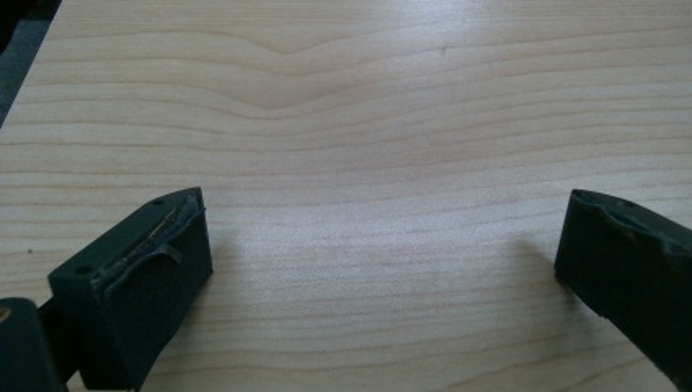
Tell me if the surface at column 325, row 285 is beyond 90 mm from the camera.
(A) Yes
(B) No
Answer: A
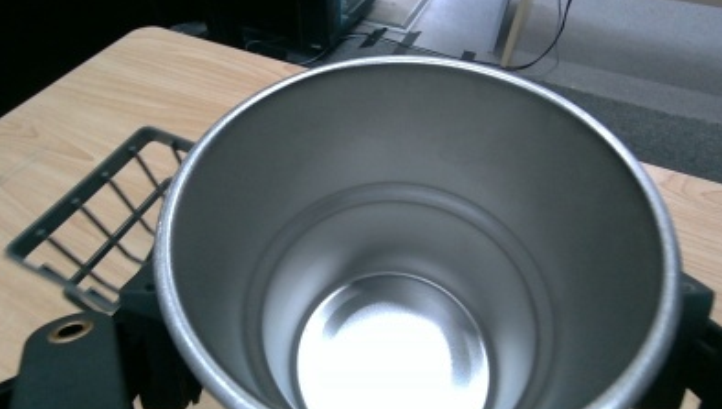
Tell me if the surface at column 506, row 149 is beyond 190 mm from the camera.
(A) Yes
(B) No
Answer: B
